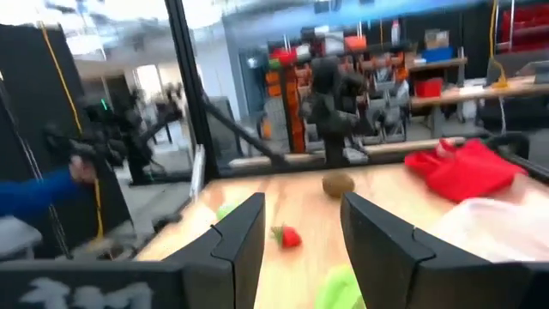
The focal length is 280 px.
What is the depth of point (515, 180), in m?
0.53
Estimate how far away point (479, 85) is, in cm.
235.3
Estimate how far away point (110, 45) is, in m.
3.90
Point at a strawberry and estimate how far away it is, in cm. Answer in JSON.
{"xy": [288, 239], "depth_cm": 43.1}
